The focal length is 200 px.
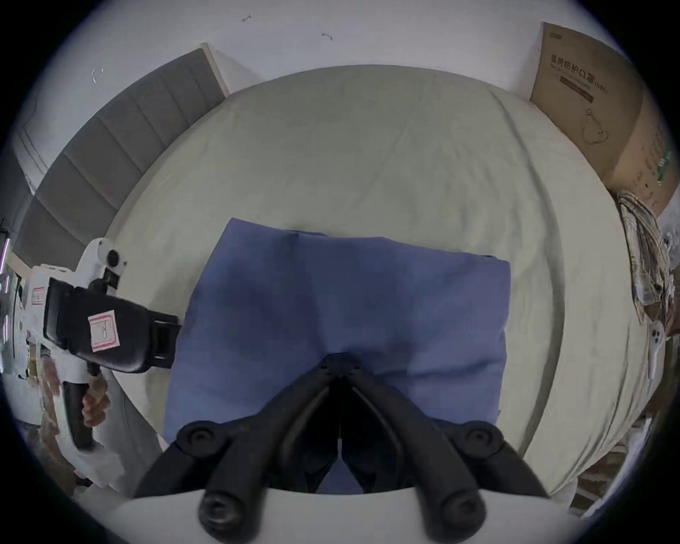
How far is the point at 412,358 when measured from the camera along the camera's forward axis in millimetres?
125

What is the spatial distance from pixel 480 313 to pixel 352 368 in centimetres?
10.5

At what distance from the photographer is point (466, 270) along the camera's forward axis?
0.451 ft

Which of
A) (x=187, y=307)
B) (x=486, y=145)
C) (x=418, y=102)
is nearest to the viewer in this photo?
(x=187, y=307)

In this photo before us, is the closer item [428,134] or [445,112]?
[428,134]

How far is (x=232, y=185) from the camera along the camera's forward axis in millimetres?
232

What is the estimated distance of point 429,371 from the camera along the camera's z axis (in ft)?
0.400

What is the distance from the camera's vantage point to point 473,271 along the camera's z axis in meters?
0.136

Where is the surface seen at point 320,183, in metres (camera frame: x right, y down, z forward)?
(-0.021, -0.096, 0.203)

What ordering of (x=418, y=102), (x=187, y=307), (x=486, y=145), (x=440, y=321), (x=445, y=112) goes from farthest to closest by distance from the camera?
(x=418, y=102)
(x=445, y=112)
(x=486, y=145)
(x=187, y=307)
(x=440, y=321)

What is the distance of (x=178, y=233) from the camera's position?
0.214 metres

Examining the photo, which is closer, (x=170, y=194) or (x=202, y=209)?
(x=202, y=209)

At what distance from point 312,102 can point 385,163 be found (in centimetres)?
30.0

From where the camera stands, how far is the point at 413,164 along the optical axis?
0.199m

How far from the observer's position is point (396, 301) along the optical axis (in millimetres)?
137

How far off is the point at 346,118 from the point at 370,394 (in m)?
0.360

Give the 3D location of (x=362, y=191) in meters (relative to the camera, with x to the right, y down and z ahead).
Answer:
(0.023, -0.081, 0.189)

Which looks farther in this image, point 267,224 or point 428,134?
point 428,134

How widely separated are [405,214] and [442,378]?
0.456 ft

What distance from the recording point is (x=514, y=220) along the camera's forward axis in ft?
0.500

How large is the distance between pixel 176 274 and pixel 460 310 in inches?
11.25

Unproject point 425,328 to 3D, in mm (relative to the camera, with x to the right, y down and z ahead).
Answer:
(60, 40, 129)

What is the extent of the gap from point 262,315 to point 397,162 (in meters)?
0.210
